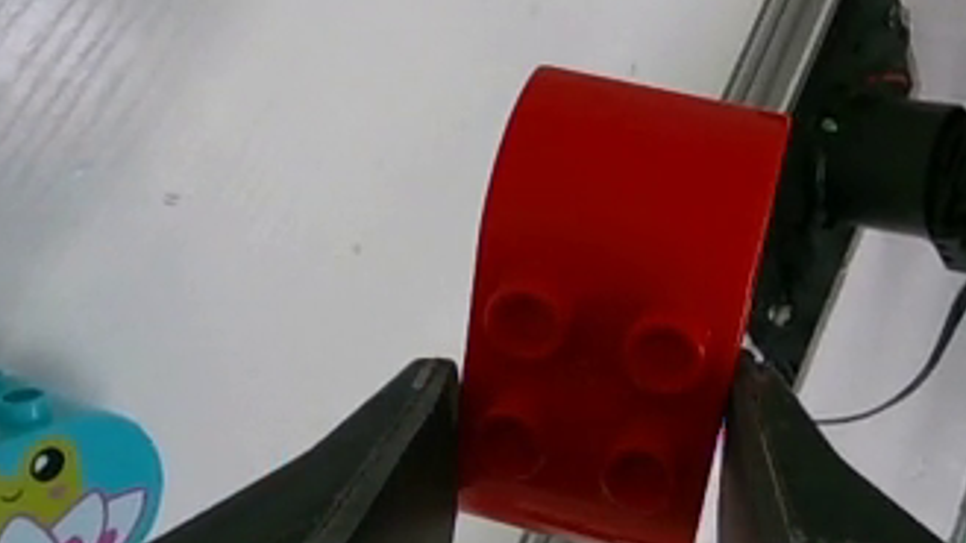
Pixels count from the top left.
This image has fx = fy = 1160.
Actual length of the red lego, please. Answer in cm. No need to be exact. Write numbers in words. five centimetres
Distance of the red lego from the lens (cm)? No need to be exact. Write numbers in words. thirteen centimetres
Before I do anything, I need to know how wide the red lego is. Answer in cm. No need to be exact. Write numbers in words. three centimetres
